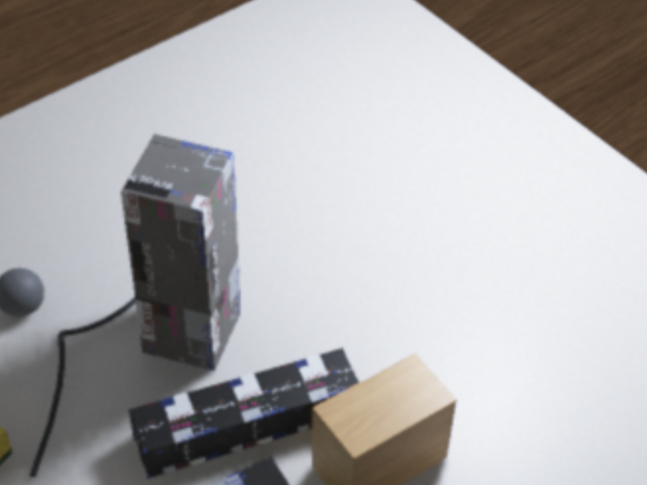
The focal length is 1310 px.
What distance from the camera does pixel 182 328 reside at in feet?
3.540

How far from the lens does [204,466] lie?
3.438 feet

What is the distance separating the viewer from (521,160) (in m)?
1.292

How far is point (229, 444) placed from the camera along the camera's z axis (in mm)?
1045

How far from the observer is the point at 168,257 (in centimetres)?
101.6

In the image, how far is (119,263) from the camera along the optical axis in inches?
46.89

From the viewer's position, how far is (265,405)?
104.3 centimetres
